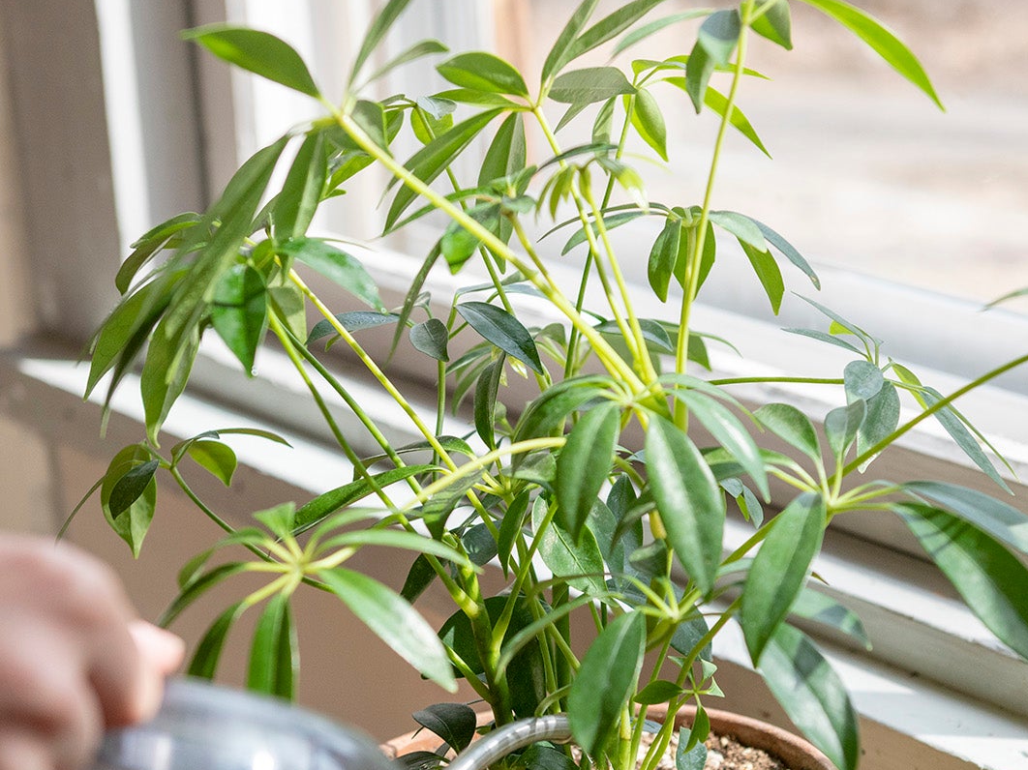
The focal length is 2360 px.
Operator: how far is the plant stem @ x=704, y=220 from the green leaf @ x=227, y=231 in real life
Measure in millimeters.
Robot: That's roughly 151 millimeters.
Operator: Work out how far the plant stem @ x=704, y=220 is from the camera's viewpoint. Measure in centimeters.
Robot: 74.6 centimeters or so.
